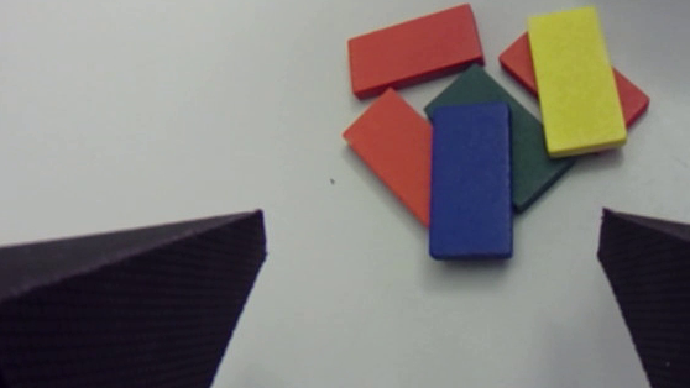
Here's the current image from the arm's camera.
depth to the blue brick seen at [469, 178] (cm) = 14
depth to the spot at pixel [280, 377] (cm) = 16
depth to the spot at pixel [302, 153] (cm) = 18
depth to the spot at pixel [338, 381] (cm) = 15
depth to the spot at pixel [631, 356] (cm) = 12
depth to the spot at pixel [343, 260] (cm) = 16
